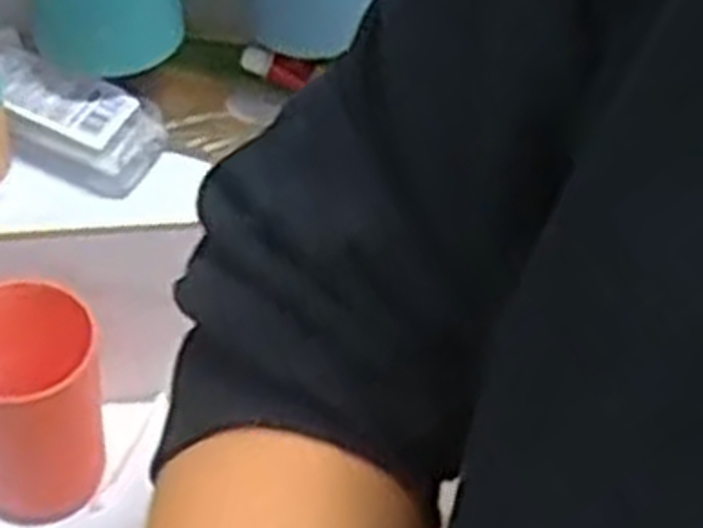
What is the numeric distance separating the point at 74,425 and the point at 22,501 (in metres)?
0.041

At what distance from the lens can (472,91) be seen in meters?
0.296

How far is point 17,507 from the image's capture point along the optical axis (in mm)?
590

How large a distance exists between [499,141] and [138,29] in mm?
315

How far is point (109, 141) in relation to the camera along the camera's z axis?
0.589 meters

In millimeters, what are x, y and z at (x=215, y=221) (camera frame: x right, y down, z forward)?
(-36, -11, 359)

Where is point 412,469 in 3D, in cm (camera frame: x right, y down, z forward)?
(1.6, 5.5, 36.5)

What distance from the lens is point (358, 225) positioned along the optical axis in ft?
1.033

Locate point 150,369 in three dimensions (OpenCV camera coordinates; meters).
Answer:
(-0.098, 0.052, 0.649)

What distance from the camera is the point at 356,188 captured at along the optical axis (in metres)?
0.318

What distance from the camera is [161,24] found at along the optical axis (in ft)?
1.904

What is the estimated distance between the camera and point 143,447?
0.648 metres

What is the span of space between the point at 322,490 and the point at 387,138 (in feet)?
0.287

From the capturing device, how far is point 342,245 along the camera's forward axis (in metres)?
0.318

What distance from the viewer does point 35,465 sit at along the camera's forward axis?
1.925 feet
